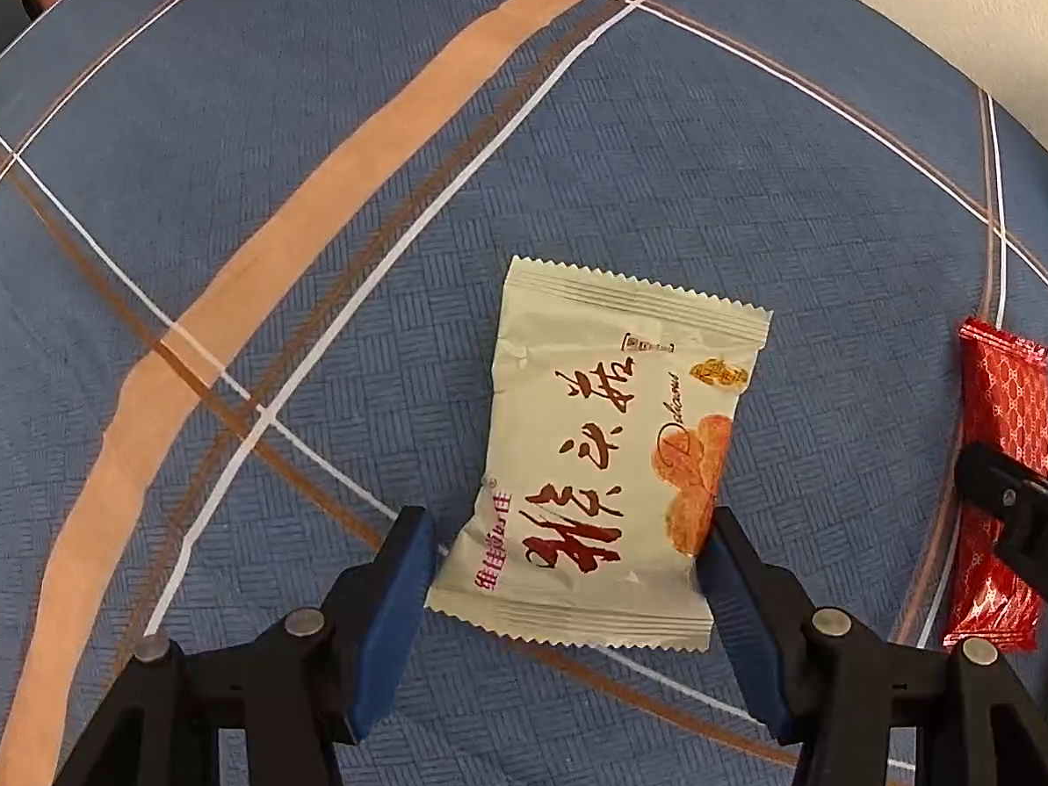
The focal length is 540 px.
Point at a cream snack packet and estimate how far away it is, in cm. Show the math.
Position in the image: (619, 377)
Edge pixels: (562, 643), (642, 280)
Span in the image = √((642 - 562)² + (643 - 280)²) = 372 px
Actual span ≈ 8.3 cm
Depth = focal length · actual span / span in the image = 540 · 8.3 / 372 = 12.0 cm
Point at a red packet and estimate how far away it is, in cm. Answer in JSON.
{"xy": [1005, 369], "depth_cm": 14.4}
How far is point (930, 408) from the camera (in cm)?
15.1
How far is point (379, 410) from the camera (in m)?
0.132
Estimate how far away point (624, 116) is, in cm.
17.3
